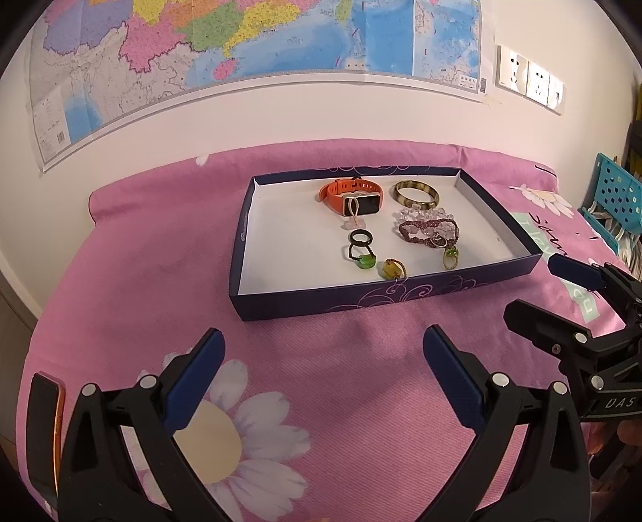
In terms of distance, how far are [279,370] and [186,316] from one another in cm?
9.2

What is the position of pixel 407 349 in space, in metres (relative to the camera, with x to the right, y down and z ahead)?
(0.059, 0.063, 0.159)

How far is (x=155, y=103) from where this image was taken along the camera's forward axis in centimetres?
25.9

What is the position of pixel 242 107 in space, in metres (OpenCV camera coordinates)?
(-0.118, -0.223, 0.298)

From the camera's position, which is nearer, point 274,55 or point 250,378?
point 250,378

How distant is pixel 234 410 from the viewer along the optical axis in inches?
5.01

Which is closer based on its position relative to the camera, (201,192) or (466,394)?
(466,394)

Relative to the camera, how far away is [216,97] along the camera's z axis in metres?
0.281

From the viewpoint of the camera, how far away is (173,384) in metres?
0.064

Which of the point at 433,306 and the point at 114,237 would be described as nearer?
the point at 433,306

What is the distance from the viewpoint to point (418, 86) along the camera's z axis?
29.6 centimetres

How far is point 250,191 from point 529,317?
0.918 feet

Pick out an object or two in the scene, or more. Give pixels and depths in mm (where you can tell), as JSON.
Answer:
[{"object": "shallow navy box", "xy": [312, 297], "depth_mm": 165}, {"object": "orange smartwatch", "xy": [353, 196], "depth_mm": 250}, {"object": "black ring", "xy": [358, 237]}, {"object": "maroon bead bracelet", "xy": [427, 235]}, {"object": "blue perforated basket", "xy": [616, 196]}, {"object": "olive bangle", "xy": [415, 192]}]

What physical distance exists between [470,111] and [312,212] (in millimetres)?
346

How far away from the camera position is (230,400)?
5.18 inches

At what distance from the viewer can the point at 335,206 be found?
26.8 centimetres

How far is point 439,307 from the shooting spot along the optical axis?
18.2cm

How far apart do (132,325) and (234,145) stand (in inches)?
11.52
